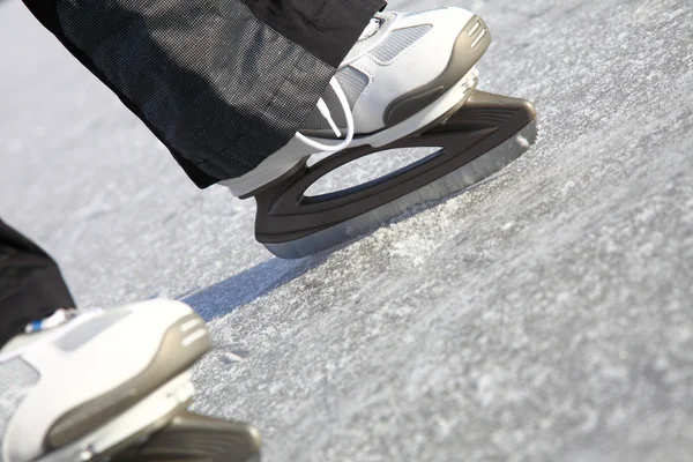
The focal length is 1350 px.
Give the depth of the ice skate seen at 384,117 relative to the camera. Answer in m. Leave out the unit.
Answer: 1.244
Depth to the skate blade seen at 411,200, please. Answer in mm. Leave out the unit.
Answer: 1311
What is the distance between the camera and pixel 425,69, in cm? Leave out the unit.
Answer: 122.7
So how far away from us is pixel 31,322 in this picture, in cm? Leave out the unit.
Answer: 106.7
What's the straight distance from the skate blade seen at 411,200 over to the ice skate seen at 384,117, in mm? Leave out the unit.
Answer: 105
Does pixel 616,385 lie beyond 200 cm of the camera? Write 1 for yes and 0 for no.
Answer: 0
